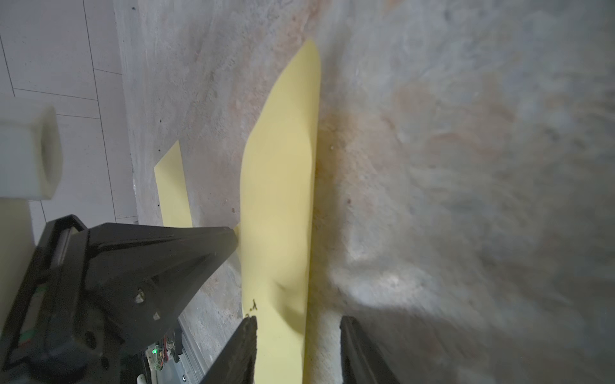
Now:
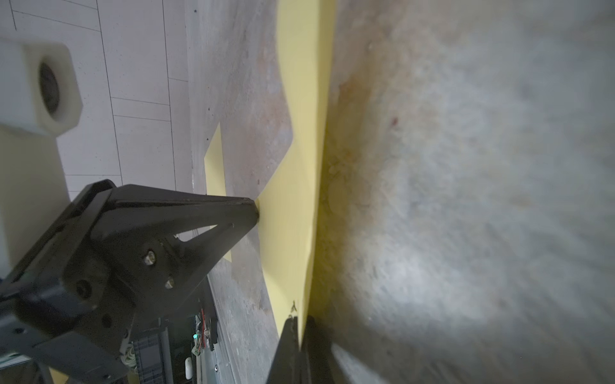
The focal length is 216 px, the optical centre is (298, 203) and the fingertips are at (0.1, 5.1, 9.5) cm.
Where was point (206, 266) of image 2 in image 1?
[191, 293]
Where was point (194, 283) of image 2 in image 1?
[180, 309]
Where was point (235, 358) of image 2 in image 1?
[208, 364]
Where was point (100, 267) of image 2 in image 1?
[97, 315]
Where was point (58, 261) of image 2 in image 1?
[62, 319]
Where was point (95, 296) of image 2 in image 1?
[99, 344]
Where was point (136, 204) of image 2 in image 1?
[120, 246]
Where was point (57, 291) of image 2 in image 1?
[68, 347]
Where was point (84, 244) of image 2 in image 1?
[81, 297]
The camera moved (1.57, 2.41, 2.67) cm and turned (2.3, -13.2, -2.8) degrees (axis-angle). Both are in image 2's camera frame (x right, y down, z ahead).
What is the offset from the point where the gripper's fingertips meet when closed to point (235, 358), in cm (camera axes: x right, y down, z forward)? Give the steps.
In image 1: (208, 364)
Lens distortion: small
Corrected for the turn = (208, 364) rotated by (-2.3, 13.2, 2.8) degrees = (253, 363)
Disparity in x = 253 − 235 = 18 px
Pixels from centre = 253 − 298 = -45 px
Depth = (focal length × move right − pixels from centre × move ahead) ÷ disparity = (216 × 1.57 − (-45) × 2.67) ÷ 18 = (339.12 − (-120.15)) ÷ 18 = 459.27 ÷ 18 = 25.5 cm
Right of the camera ≈ -7.3 cm
Down from the camera ≈ 17.1 cm
Offset = (right, down, depth) − fingertips = (-7.3, 17.1, 25.5) − (0.1, 5.1, 9.5) = (-7.4, 12.0, 16.0) cm
Would the fingertips close on that exact spot? no
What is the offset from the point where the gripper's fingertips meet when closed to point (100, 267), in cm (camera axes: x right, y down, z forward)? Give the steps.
In image 1: (97, 315)
Lens distortion: small
Corrected for the turn = (97, 315) rotated by (-2.3, 13.2, 2.8) degrees = (168, 300)
Disparity in x = 168 − 100 = 68 px
Pixels from centre = 168 − 298 = -130 px
Depth = (focal length × move right − pixels from centre × move ahead) ÷ disparity = (216 × 1.57 − (-130) × 2.67) ÷ 68 = (339.12 − (-347.1)) ÷ 68 = 686.22 ÷ 68 = 10.1 cm
Right of the camera ≈ -9.3 cm
Down from the camera ≈ 2.8 cm
Offset = (right, down, depth) − fingertips = (-9.3, 2.8, 10.1) − (0.1, 5.1, 9.5) = (-9.4, -2.3, 0.6) cm
Would the fingertips close on that exact spot? no
